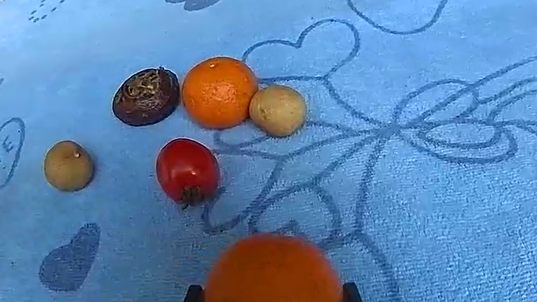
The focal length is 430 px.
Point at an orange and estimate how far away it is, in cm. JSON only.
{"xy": [274, 291], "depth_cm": 10.2}
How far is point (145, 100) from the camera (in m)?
0.229
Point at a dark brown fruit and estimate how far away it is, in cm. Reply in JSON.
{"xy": [146, 97], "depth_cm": 22.9}
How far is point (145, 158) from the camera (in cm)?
21.8
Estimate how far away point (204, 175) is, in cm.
17.8
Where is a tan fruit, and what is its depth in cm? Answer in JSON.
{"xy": [277, 109], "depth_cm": 19.9}
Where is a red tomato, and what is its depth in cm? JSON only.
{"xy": [185, 163], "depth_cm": 17.7}
